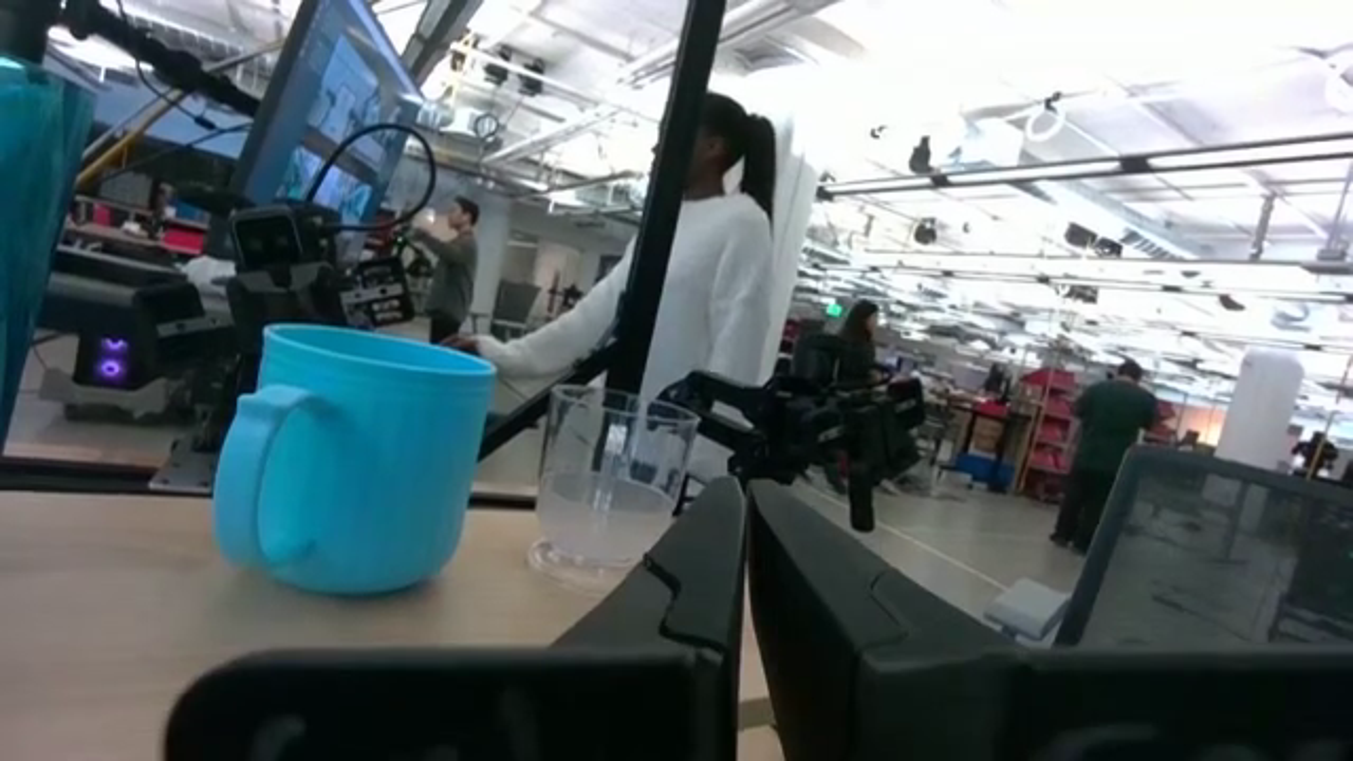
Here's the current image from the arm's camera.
Width of the bright blue mug please. In metres, please.
Answer:
0.091 metres
The tall translucent teal tumbler at (45, 104) is how far from the bright blue mug at (349, 453) in metres?
Answer:
0.141 metres
